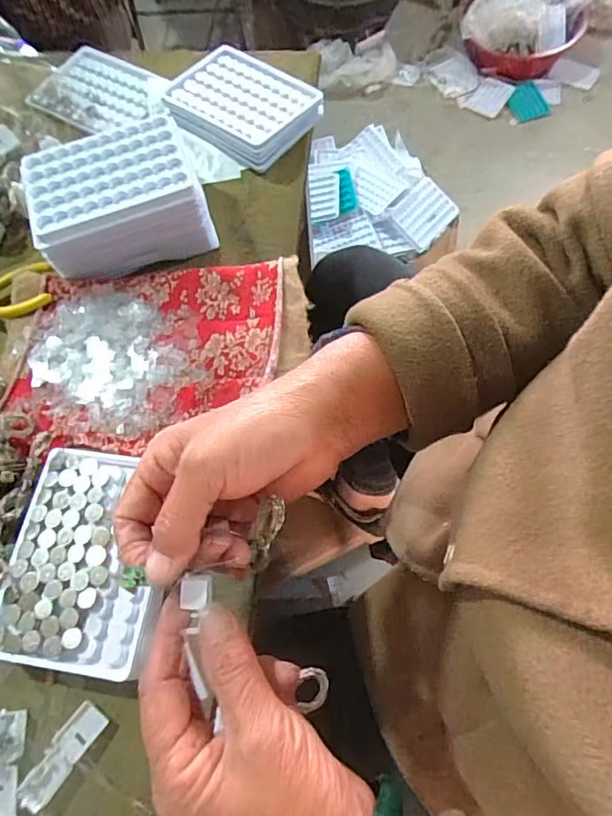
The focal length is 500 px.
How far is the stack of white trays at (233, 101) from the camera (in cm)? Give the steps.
Edge pixels: (185, 71), (299, 141)
Actual span ≈ 12.7 cm
Apparent span = √((299 − 185)² + (141 − 71)²) = 134 px
Distance = focal length × actual span / apparent span = 500 × 12.7 / 134 = 47.4 cm
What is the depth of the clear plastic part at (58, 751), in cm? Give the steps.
Edge pixels: (98, 708), (21, 810)
Actual span ≈ 7.4 cm
Apparent span = √((98 − 21)² + (810 − 708)²) = 128 px
Distance = focal length × actual span / apparent span = 500 × 7.4 / 128 = 28.9 cm
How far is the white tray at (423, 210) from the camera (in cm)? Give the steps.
Edge pixels: (402, 235), (445, 194)
Actual span ≈ 11.2 cm
Apparent span = √((445 − 402)² + (235 − 194)²) = 59 px
Distance = focal length × actual span / apparent span = 500 × 11.2 / 59 = 94.9 cm
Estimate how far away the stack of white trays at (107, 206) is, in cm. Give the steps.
Edge pixels: (31, 234), (200, 182)
Actual span ≈ 14.4 cm
Apparent span = √((200 − 31)² + (234 − 182)²) = 177 px
Distance = focal length × actual span / apparent span = 500 × 14.4 / 177 = 40.7 cm
